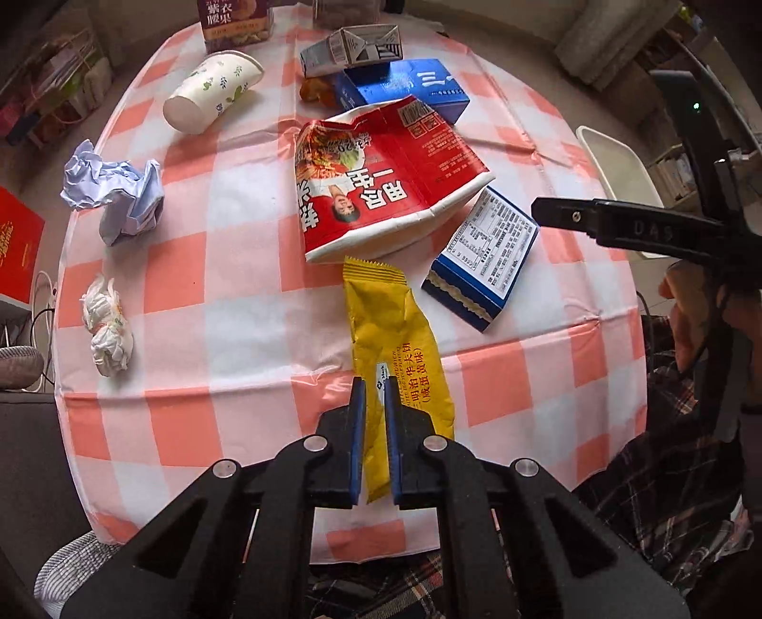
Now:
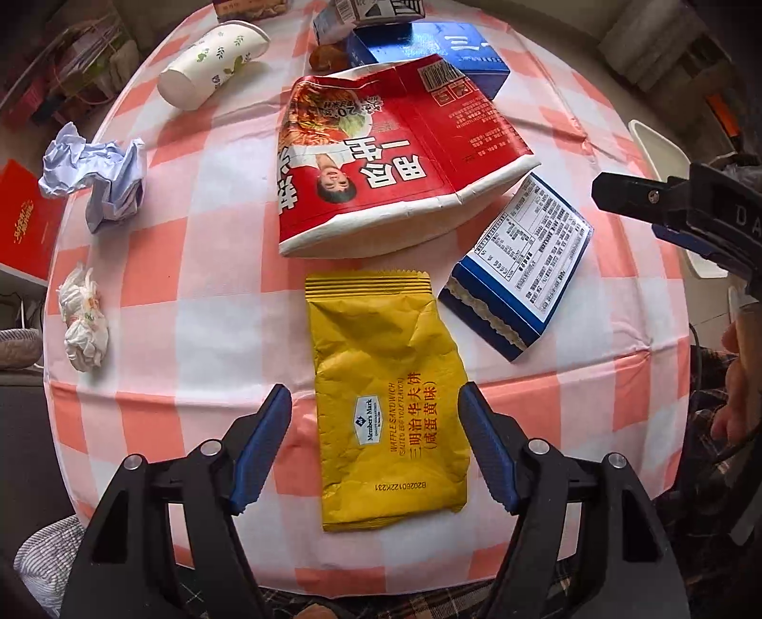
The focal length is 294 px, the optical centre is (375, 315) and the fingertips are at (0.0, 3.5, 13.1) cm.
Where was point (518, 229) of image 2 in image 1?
[478, 231]
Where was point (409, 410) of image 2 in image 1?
[407, 372]
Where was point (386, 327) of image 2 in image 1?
[390, 306]
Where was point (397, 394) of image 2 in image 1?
[397, 360]
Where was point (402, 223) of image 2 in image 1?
[393, 234]
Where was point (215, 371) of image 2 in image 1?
[246, 359]
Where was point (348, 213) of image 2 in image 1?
[355, 229]
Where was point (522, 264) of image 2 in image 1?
[483, 257]
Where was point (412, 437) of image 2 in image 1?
[413, 394]
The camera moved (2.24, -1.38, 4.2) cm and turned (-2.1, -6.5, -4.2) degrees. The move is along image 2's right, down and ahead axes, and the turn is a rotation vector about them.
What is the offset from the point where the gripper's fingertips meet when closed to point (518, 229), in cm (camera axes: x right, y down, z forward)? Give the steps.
Same point in image 1: (478, 231)
Lens distortion: too large to triangulate
Estimated depth ≈ 14.1 cm
Right of the camera ≈ 7.8 cm
Down from the camera ≈ -4.6 cm
Offset = (right, down, depth) - fingertips = (7.8, -4.6, 14.1) - (0.0, 3.5, 13.1) = (7.8, -8.1, 1.0) cm
Between the fingers? no
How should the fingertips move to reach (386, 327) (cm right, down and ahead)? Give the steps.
Same point in image 1: (390, 306)
Lens distortion: small
Corrected for the turn = (390, 306) rotated by (2.1, 6.5, 4.2) degrees = (425, 297)
Shift in x = 425 - 386 = 39 px
Pixels from centre = 425 - 375 = 50 px
Depth = (focal length · move right - pixels from centre · move ahead) / shift = (294 · 2.24 - 50 · 4.2) / 39 = (658.56 - 210) / 39 = 448.56 / 39 = 11.5 cm
Right of the camera = (x - centre x) · depth / focal length = (386 - 375) · 11.5 / 294 = 0.4 cm
Down from the camera = (y - centre y) · depth / focal length = (327 - 315) · 11.5 / 294 = 0.5 cm
Offset = (right, down, depth) - fingertips = (0.4, 0.5, 11.5) - (0.0, 3.5, 13.1) = (0.4, -3.0, -1.6) cm
Between the fingers? no
